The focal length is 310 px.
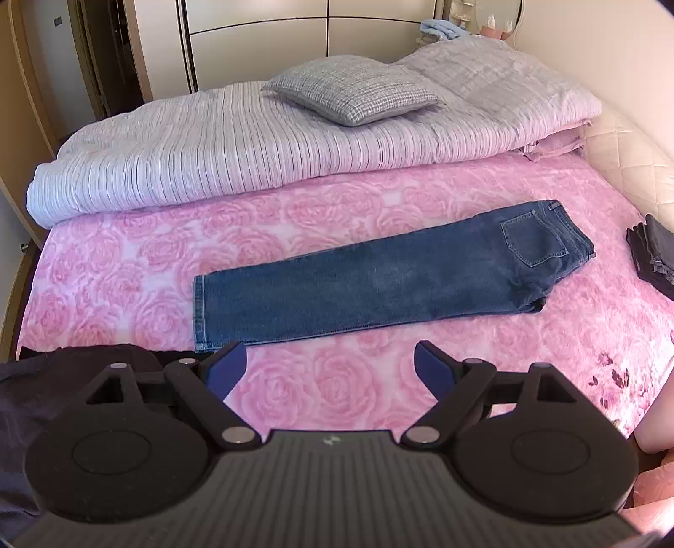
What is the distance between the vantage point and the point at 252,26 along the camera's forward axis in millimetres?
1183

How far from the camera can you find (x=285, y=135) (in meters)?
0.659

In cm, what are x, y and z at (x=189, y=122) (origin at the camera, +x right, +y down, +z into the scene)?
(-40.0, -44.0, 71.4)

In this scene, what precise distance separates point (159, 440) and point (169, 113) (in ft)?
3.298

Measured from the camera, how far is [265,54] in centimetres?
133.6

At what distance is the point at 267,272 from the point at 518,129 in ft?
2.794

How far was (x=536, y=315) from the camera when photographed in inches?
20.82

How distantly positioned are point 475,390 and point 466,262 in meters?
0.559

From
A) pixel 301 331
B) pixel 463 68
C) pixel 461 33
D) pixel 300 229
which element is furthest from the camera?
pixel 461 33

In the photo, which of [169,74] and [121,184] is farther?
[169,74]

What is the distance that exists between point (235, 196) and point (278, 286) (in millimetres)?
276

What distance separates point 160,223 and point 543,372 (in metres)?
0.732

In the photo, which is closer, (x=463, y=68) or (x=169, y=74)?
(x=463, y=68)

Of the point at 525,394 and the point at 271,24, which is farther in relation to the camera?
the point at 271,24

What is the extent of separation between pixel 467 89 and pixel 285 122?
2.246ft

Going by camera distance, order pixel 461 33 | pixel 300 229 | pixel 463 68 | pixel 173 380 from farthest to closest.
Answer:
pixel 461 33, pixel 463 68, pixel 300 229, pixel 173 380

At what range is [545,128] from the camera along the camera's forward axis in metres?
0.777

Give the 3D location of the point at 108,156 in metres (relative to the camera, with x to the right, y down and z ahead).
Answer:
(-0.547, -0.305, 0.564)

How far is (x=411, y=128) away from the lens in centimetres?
72.4

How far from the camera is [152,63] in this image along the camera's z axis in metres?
1.057

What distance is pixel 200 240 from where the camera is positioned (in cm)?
60.4

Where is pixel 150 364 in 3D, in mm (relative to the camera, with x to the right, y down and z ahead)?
(-283, 123, 410)

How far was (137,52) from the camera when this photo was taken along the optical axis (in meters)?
0.976
